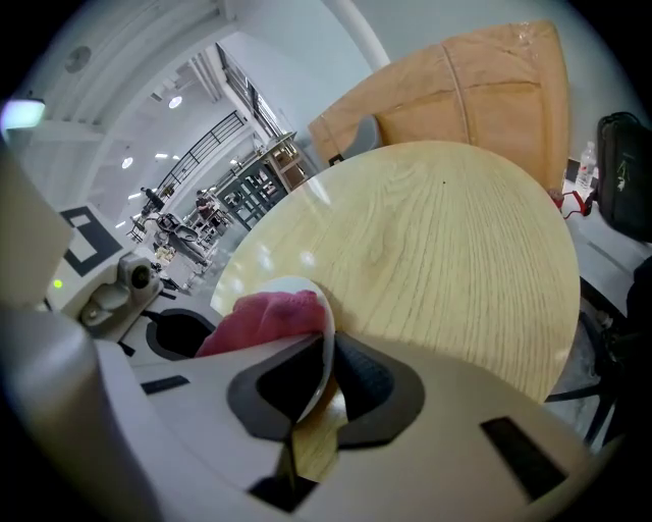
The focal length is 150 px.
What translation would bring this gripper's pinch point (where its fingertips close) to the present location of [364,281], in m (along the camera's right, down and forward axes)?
(0.042, -0.029, 0.033)

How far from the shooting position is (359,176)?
0.298 m

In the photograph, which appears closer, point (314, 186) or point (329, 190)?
point (329, 190)

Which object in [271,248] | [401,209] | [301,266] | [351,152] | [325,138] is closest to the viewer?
[401,209]

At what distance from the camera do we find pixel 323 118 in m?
1.187

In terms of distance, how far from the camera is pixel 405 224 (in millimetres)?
156

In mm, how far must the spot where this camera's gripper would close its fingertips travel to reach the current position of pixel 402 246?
109

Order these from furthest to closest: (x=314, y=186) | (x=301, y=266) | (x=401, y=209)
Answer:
(x=314, y=186) → (x=301, y=266) → (x=401, y=209)

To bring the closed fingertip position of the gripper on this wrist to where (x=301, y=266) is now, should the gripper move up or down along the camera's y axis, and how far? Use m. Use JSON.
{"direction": "up", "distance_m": 0.039}

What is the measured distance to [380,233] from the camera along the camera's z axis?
16.7cm

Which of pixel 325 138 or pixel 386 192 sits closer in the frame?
pixel 386 192

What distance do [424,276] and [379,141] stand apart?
978 mm

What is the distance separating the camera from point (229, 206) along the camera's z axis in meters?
2.264

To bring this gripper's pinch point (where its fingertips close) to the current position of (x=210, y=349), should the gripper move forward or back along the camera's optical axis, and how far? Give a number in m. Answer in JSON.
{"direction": "back", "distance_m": 0.025}

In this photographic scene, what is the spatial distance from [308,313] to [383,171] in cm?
28.2

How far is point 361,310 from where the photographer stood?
0.405 feet

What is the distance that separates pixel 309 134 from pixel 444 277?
2238mm

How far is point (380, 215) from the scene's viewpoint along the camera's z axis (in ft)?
0.611

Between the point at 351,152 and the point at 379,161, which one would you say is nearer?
the point at 379,161

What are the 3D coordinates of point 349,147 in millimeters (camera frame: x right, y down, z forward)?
(186, -875, 1067)

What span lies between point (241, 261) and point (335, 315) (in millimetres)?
292

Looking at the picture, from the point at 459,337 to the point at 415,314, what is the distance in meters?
0.035

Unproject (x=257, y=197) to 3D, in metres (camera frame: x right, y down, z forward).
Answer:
(-1.213, -1.024, 2.423)

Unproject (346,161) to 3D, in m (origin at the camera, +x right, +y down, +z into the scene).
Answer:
(0.060, -0.285, 0.414)

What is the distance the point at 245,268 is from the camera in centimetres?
29.9

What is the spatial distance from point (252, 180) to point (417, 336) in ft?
9.062

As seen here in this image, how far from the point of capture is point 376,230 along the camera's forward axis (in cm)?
17.4
